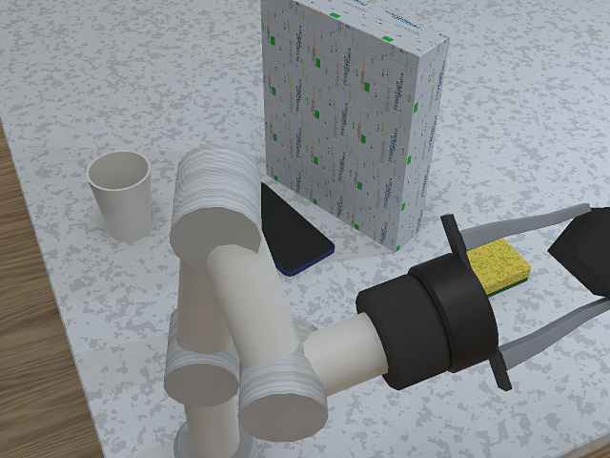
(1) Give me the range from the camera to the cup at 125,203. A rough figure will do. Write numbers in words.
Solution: Ninety-three centimetres
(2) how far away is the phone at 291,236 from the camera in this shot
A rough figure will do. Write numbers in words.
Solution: Ninety-eight centimetres
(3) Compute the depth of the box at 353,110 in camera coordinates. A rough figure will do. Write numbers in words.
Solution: Eighty-eight centimetres
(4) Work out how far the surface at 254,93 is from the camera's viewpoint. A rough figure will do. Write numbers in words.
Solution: One hundred twenty-one centimetres
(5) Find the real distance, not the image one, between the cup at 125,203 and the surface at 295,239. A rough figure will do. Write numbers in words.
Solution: Twenty-one centimetres
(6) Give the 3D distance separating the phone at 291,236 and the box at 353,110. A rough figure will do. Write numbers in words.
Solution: Eighteen centimetres
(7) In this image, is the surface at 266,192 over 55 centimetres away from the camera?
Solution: Yes
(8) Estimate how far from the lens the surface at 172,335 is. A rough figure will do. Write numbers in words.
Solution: Sixty-four centimetres
